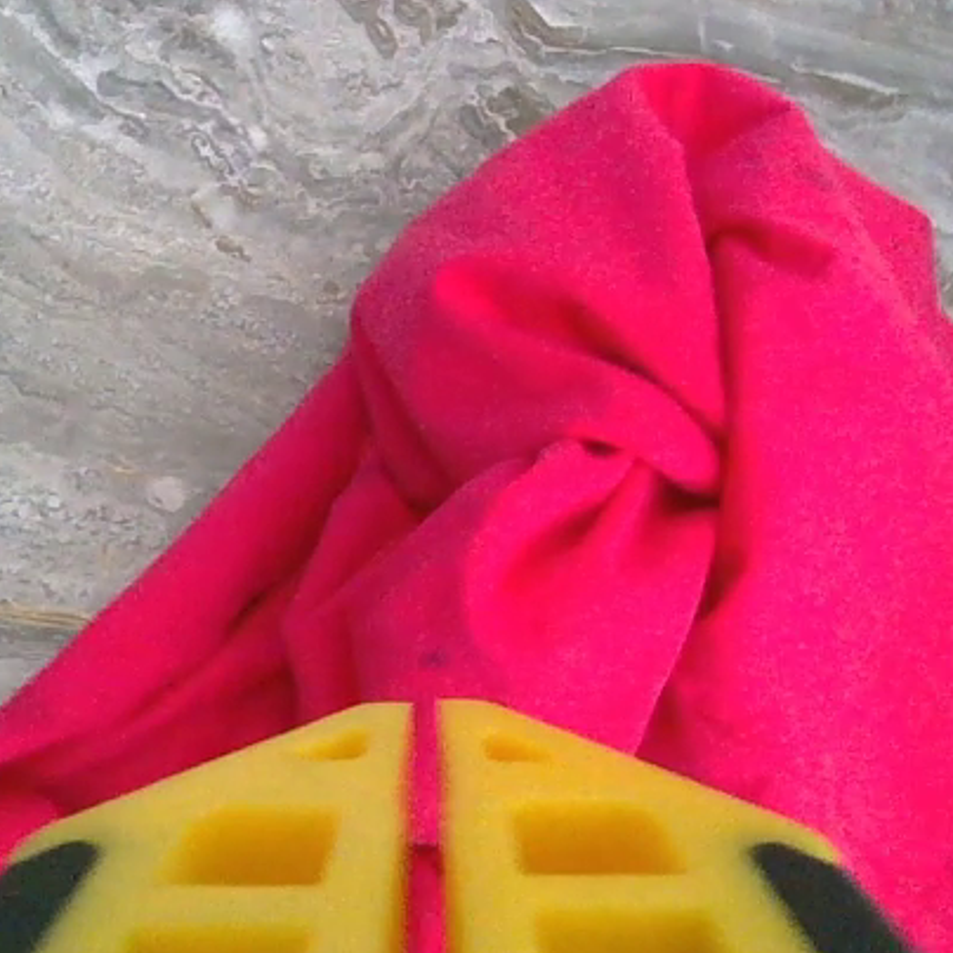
sideways move to the red cloth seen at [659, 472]: right 47 mm
camera-to-red cloth distance: 185 mm
